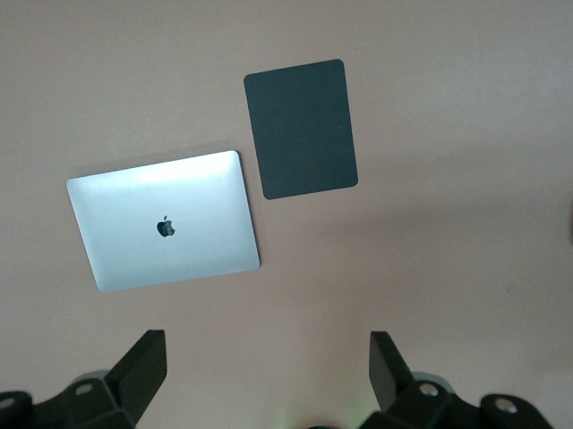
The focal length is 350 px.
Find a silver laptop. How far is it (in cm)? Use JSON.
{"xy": [166, 222], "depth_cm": 61.2}
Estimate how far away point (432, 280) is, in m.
0.634
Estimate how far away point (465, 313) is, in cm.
64.7
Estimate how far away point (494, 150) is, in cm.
58.5
